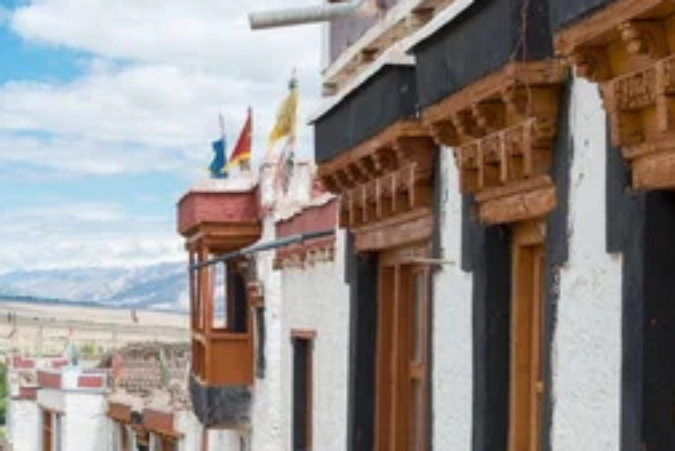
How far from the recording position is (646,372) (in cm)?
428

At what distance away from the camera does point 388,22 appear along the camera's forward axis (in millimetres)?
8070

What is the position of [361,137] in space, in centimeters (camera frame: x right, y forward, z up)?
(13, 769, 48)

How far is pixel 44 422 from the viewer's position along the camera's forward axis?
38.0 metres

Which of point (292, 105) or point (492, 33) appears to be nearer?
point (492, 33)

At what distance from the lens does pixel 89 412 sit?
116 ft

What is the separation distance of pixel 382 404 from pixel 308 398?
9.37 m

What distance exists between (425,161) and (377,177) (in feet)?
2.68

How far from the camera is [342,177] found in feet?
27.2

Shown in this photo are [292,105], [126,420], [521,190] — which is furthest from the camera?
[126,420]

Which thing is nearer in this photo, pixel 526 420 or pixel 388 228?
pixel 526 420

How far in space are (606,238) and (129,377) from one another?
3266 centimetres

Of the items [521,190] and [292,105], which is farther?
[292,105]

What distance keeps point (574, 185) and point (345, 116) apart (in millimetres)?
3232

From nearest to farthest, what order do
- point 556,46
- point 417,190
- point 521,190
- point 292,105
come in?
point 556,46, point 521,190, point 417,190, point 292,105

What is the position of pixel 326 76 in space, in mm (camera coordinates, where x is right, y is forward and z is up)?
(-81, 9950, 1049)

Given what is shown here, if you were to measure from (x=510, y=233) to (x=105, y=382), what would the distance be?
30573 mm

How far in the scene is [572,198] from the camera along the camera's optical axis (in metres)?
5.00

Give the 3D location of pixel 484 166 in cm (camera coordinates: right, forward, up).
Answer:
(59, 575, 23)

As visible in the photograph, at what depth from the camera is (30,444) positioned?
4228 centimetres

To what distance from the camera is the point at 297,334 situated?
17.3 meters

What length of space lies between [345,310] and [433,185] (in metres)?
2.45

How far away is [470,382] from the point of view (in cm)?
609
